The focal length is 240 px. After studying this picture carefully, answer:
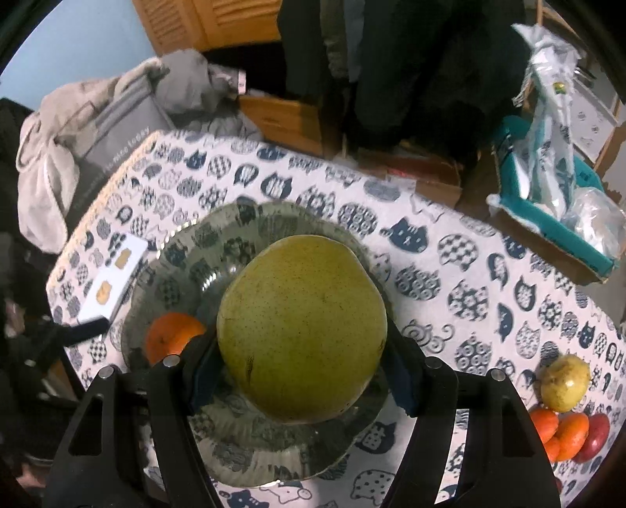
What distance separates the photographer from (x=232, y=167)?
0.295 metres

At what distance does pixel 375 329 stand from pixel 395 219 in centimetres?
16.6

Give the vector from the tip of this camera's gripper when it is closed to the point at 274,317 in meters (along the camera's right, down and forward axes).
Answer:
(-0.011, -0.015, -0.051)

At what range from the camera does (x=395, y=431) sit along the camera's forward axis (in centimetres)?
13.6

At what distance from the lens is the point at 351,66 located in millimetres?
331

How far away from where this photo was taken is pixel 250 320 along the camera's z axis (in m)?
0.080

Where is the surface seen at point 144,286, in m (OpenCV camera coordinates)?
(-0.166, 0.035, 0.212)

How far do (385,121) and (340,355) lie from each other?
0.425 m

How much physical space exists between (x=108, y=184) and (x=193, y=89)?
0.369 metres

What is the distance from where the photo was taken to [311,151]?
0.736m

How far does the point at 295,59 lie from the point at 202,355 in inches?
20.83

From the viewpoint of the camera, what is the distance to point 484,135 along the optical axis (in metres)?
0.338

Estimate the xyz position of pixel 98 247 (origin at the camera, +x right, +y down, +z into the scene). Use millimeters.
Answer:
(-336, -8, 291)

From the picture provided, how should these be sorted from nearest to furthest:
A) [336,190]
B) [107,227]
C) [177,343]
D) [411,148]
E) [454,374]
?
1. [454,374]
2. [177,343]
3. [336,190]
4. [107,227]
5. [411,148]

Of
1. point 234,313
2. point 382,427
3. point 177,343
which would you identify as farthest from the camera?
point 177,343

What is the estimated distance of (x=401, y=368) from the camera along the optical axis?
0.074 meters

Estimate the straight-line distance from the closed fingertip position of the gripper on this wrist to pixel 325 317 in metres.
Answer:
0.054

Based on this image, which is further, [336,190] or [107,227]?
[107,227]

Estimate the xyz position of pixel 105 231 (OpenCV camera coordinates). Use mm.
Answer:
(-324, -36, 299)

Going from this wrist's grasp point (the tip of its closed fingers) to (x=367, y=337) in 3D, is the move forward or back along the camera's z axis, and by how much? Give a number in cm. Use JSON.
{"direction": "back", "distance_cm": 4.8}

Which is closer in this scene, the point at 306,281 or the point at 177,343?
the point at 306,281

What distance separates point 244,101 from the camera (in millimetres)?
687

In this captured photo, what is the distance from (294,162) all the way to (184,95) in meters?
0.508

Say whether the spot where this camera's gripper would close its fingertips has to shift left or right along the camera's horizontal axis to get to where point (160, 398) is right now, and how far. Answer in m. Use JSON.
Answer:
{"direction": "left", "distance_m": 0.044}

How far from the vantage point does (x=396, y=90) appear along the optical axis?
0.313 meters

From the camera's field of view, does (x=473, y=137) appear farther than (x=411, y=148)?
No

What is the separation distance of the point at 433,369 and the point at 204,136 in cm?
39.8
